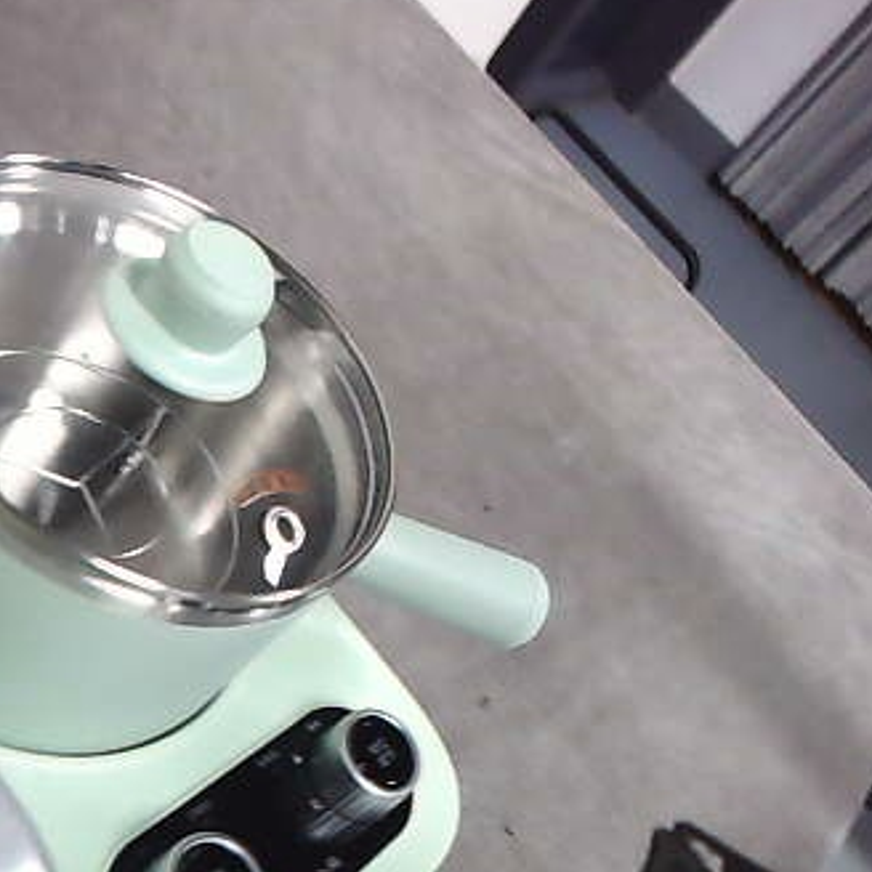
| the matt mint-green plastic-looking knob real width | 4.3 cm |
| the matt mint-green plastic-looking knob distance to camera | 30.6 cm |
